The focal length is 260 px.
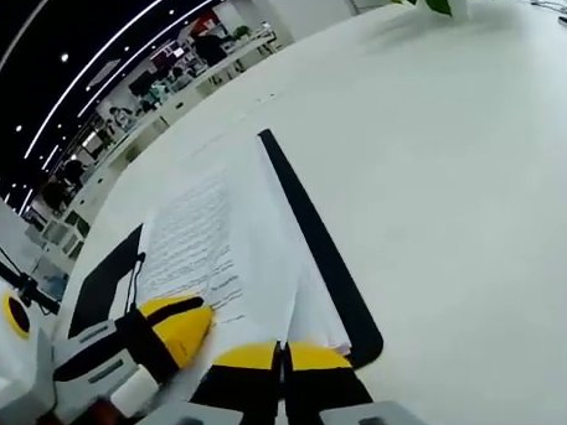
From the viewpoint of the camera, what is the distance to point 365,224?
166 millimetres

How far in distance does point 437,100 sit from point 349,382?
255 mm

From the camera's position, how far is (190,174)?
413 mm

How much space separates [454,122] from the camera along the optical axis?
18.2 centimetres

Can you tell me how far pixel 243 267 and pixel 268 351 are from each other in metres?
0.10

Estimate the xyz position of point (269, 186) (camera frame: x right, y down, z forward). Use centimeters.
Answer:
(-1.3, -2.4, 24.5)

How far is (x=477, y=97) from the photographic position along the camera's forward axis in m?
0.19

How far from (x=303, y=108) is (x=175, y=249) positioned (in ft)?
0.82

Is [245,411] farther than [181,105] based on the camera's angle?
No

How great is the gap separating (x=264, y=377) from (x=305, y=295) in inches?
2.79

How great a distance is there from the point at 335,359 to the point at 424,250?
3.26 inches

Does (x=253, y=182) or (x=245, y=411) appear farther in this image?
(x=253, y=182)

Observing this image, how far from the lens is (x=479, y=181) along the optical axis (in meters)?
0.14

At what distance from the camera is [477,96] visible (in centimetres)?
18.7

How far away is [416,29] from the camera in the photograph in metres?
0.40

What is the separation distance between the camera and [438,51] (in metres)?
0.28

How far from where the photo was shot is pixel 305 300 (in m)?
0.14

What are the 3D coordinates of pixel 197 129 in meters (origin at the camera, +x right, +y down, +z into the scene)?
(-0.217, -0.216, 0.625)

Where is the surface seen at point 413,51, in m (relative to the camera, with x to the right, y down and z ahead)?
(0.206, -0.259, 0.321)

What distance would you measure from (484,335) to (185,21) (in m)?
7.06

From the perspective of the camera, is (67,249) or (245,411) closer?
(245,411)

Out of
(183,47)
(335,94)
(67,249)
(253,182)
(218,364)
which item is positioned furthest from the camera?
(183,47)

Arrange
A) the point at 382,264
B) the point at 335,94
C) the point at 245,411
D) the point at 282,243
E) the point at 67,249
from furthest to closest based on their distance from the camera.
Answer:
1. the point at 67,249
2. the point at 335,94
3. the point at 282,243
4. the point at 382,264
5. the point at 245,411
